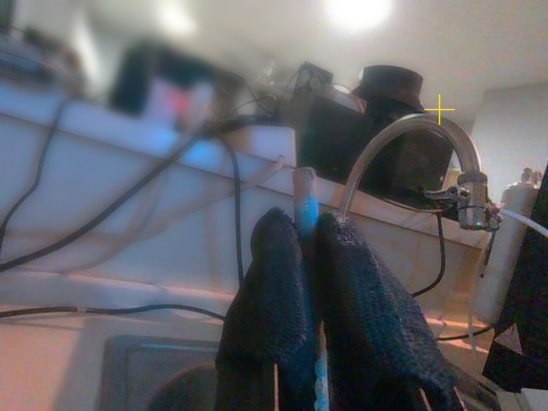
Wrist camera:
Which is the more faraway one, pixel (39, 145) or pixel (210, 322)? Pixel (210, 322).
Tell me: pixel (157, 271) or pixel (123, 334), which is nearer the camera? Pixel (123, 334).
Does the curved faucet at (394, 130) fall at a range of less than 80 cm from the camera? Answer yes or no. Yes.
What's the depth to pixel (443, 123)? About 37.7 cm.
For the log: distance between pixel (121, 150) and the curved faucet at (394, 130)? About 32.9 cm.
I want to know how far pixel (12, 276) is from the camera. About 38.8 cm.
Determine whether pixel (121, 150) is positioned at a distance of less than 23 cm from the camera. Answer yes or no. No.
